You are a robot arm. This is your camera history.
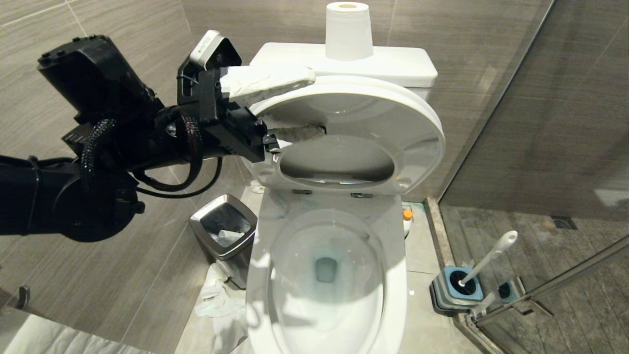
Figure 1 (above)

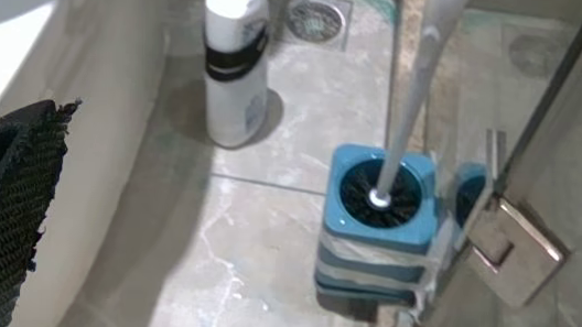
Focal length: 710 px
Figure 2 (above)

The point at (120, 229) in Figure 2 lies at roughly 0.789 m from the camera.
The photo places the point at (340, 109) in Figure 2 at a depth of 0.937 m.
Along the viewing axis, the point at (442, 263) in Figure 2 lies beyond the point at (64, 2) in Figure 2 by 0.148 m.
